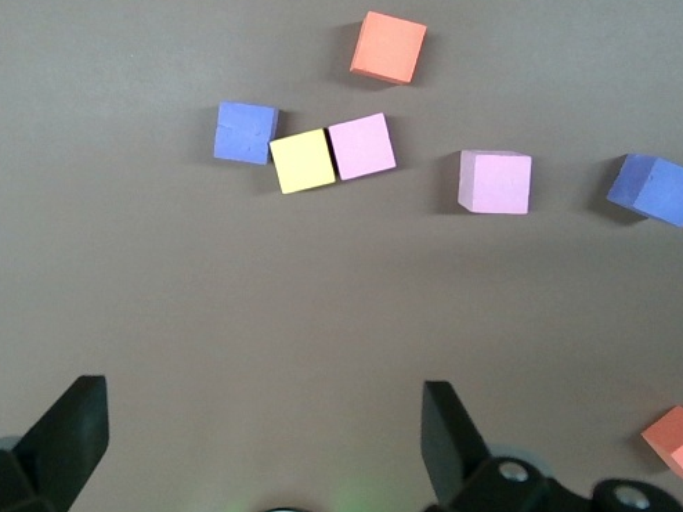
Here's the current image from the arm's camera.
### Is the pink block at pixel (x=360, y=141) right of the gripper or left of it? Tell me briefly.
right

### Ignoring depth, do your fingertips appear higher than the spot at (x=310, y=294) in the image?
No.

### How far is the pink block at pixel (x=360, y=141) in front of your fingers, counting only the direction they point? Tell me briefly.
16.4in forward.

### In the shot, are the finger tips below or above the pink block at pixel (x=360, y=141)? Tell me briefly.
In the shot, the finger tips are below the pink block at pixel (x=360, y=141).

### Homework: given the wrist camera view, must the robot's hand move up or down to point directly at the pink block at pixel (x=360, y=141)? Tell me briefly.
Up.

